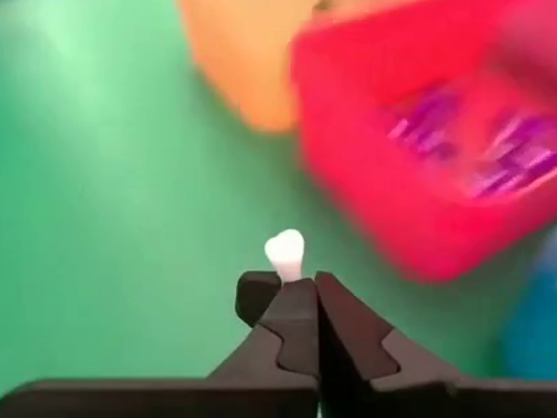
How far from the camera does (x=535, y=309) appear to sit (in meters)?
0.15

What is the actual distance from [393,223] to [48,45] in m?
0.28

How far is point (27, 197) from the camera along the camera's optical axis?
22.7 centimetres

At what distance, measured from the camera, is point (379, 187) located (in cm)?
18.4

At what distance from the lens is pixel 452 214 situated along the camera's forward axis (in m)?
0.15

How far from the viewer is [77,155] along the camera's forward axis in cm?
24.6

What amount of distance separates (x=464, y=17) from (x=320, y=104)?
12.4 centimetres

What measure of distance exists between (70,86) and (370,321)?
0.28m

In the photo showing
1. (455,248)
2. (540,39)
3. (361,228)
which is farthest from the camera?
(540,39)

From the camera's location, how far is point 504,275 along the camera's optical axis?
19.8cm

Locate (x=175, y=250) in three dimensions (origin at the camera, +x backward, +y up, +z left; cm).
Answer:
(-20.8, -2.0, 5.0)

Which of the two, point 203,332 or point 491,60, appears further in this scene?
point 491,60

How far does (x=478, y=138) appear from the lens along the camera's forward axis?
243 mm

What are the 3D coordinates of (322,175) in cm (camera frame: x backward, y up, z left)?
(-22.9, 1.7, -2.3)

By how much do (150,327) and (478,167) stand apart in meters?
0.18

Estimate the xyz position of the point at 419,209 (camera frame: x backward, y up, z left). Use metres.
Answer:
(-0.165, 0.000, -0.054)

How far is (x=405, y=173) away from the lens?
0.533 ft

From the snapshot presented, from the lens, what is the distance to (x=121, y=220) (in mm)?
219

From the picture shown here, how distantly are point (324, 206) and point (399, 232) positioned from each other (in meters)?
0.05

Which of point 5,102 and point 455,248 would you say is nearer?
point 455,248

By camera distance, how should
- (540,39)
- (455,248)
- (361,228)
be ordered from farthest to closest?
(540,39)
(361,228)
(455,248)

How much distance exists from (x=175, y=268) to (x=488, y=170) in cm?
16.8
